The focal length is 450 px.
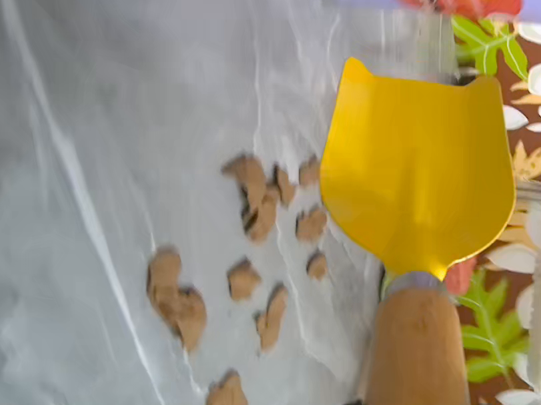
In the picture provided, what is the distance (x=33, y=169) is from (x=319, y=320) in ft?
0.75

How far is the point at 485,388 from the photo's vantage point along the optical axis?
2.512ft

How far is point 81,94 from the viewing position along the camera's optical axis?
0.19 m

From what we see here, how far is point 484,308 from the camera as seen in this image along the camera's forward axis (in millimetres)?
830

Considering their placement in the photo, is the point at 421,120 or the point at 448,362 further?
the point at 421,120

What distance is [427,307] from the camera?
3.86 inches

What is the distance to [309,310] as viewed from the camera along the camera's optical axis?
34.1 centimetres

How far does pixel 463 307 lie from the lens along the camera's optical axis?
0.85 meters

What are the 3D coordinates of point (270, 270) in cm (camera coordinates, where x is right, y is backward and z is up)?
(0.4, -29.7, -4.0)

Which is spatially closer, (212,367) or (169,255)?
(169,255)

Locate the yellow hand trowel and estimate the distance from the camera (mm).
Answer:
(417, 158), 154 mm

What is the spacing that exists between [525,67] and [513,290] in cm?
43.2

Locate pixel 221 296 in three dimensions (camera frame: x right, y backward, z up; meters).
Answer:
(-0.022, -0.263, -0.047)

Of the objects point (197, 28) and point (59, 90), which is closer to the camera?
point (59, 90)

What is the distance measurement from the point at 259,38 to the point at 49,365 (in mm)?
173

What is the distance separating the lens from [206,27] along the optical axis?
235 mm

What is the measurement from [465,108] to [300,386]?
25.0 cm

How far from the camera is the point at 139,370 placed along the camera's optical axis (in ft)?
0.74
